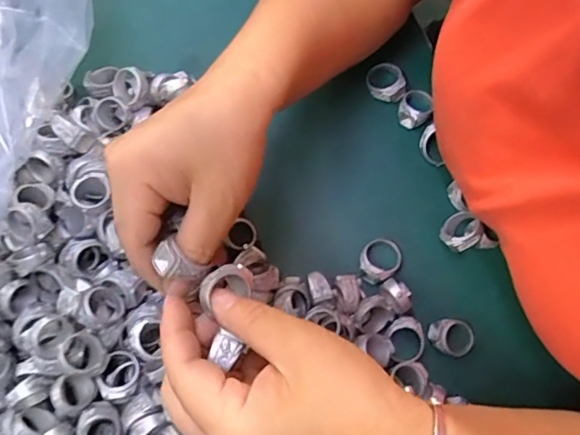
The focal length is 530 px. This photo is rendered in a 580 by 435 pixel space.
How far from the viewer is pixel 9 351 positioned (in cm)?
32.2

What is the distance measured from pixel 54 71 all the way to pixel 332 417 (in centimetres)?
29.6

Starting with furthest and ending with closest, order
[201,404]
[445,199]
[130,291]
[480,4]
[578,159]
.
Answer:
[445,199] → [130,291] → [480,4] → [578,159] → [201,404]

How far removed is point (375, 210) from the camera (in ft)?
1.232

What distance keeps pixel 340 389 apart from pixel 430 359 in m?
0.155

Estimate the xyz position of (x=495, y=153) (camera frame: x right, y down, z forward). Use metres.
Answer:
(0.110, -0.034, 0.283)

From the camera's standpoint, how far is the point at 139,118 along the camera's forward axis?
1.230 feet

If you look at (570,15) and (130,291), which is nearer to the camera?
(570,15)

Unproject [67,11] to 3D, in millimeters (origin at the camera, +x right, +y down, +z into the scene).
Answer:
(-160, -148, 378)

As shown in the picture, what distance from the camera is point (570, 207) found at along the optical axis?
0.816ft

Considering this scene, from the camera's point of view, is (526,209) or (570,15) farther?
(526,209)

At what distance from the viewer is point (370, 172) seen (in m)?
0.383

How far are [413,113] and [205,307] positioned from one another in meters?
0.214

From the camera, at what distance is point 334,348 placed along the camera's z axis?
0.223m

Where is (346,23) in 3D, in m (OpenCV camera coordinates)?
(0.034, -0.116, 0.315)

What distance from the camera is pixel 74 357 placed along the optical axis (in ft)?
0.994

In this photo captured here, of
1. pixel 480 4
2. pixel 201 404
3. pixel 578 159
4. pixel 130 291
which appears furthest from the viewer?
pixel 130 291

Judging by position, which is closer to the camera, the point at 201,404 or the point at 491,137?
the point at 201,404

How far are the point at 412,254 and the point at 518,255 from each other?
0.081 m

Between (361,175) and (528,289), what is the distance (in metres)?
0.140

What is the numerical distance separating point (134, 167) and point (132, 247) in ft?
0.132

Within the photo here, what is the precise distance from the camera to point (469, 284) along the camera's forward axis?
359 mm

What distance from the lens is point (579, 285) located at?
25.3cm
